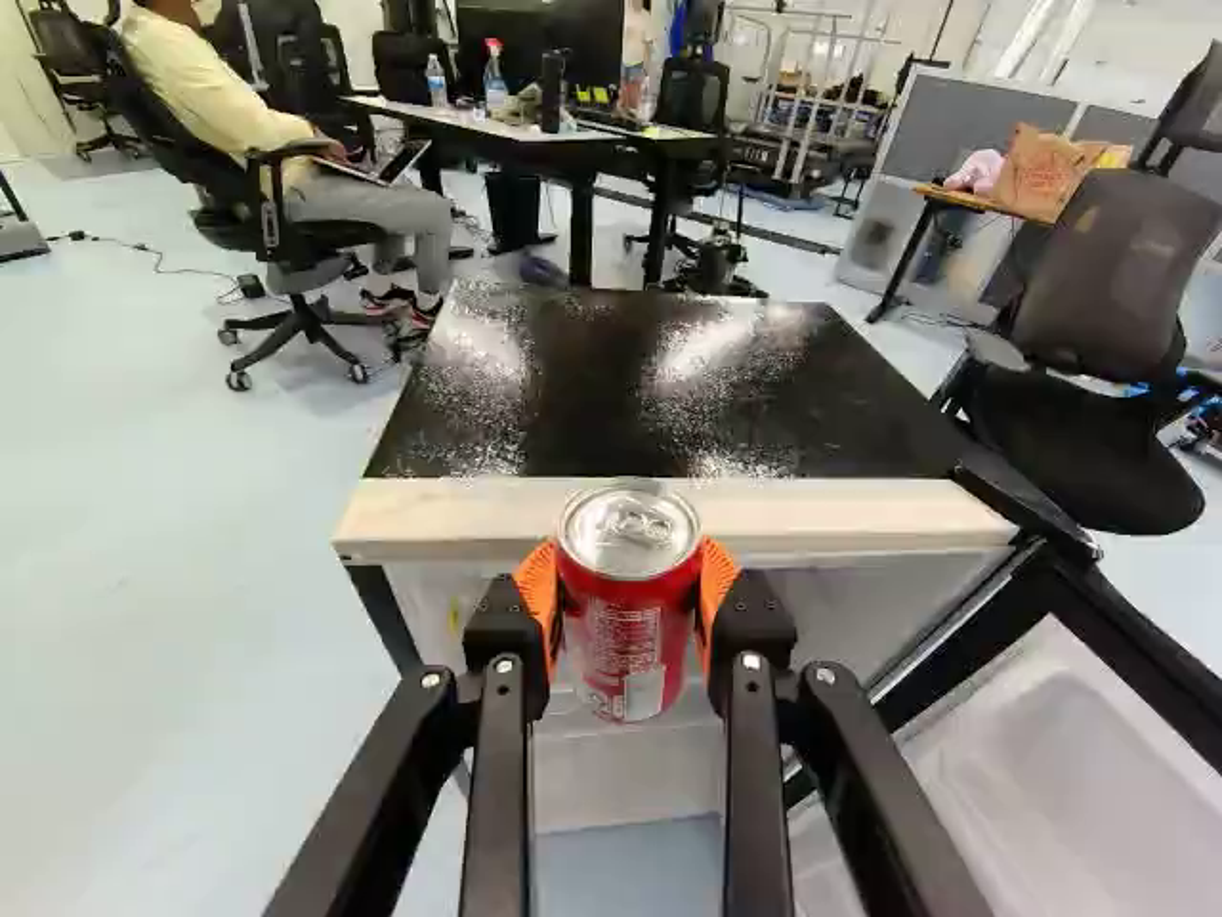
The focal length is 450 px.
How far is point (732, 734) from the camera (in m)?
0.11
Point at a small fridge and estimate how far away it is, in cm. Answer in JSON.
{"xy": [659, 394], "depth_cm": 38.4}
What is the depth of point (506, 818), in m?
0.09
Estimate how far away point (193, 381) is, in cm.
165.8
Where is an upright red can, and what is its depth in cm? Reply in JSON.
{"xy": [623, 642], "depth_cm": 17.0}
